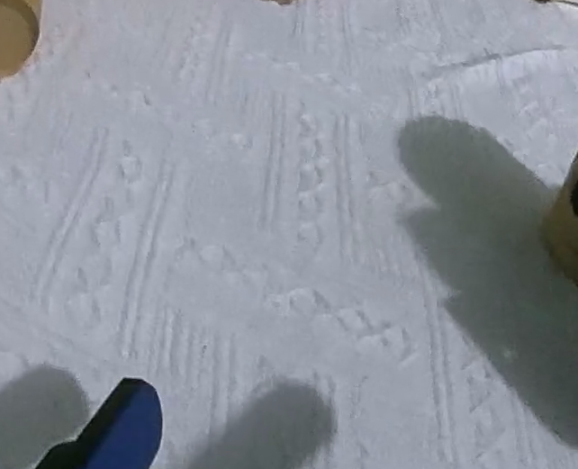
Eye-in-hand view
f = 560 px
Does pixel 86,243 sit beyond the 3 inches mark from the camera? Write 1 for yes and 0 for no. 1
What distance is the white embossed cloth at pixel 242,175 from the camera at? Roughly 9.1 inches.
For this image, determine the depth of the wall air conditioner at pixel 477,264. I'd need a view that shows the wall air conditioner, and this one doesn't.
